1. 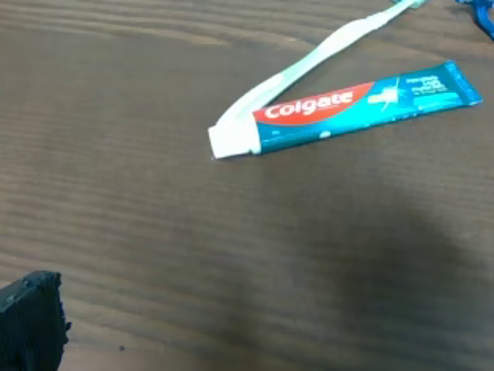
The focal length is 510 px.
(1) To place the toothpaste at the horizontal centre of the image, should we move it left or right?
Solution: Left
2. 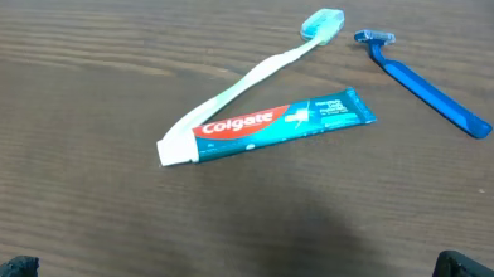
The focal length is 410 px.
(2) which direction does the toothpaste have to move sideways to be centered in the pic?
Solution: Left
